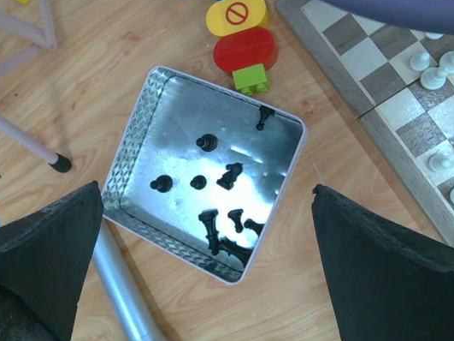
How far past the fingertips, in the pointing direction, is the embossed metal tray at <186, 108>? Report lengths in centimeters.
21.8

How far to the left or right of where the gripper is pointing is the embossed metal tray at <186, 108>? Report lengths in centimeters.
left 2.6

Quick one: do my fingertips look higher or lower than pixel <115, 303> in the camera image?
higher

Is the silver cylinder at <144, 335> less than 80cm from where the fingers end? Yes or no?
yes

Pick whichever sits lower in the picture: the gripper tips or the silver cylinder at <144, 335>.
the silver cylinder at <144, 335>

